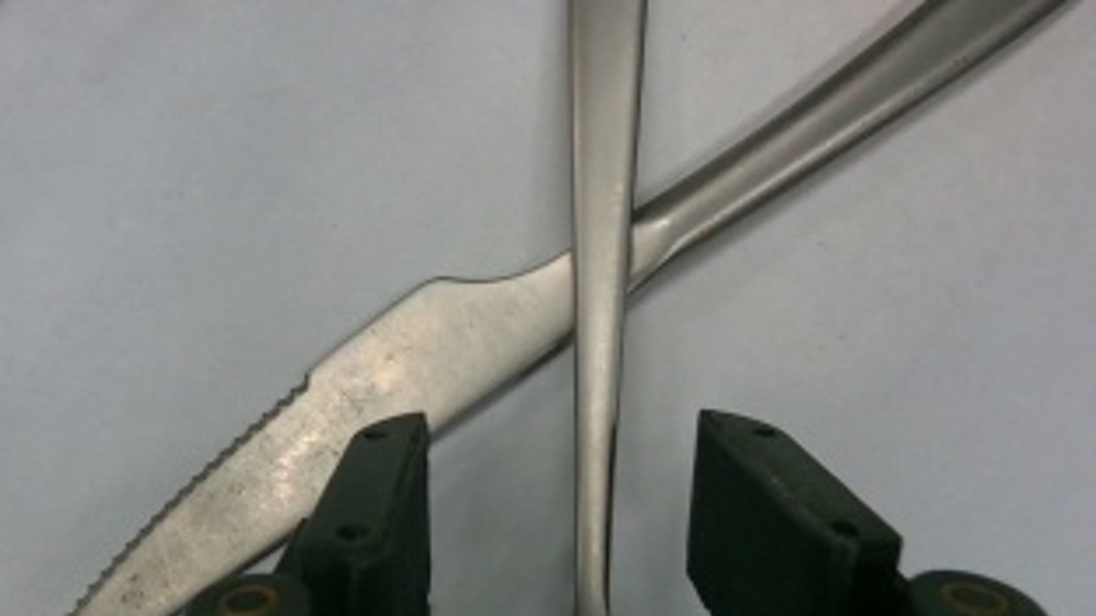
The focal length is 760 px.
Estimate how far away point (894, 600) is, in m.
0.070
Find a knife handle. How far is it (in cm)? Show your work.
Location: (807, 148)
Opposite edges: (811, 91), (850, 150)
Apparent size = sqrt((850 - 811)^2 + (150 - 91)^2) = 71 px
True size ≈ 1.2 cm
Depth = focal length * true size / apparent size = 760 * 1.2 / 71 = 12.8 cm
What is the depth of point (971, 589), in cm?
6.8
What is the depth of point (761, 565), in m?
0.082
